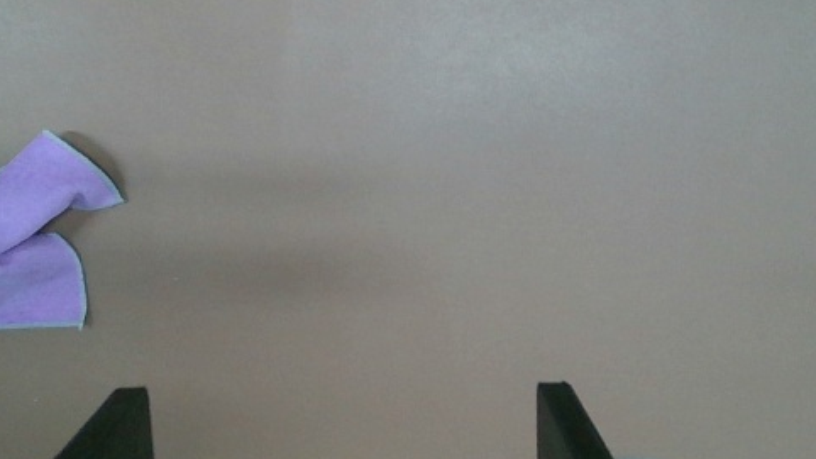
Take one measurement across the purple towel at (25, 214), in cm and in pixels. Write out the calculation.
Actual span ≈ 17.2 cm
Edge pixels: (25, 148), (25, 326)
Apparent span = 326 − 148 = 178 px
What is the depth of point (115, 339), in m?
0.628
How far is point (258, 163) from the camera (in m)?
0.611
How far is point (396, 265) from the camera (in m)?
0.620
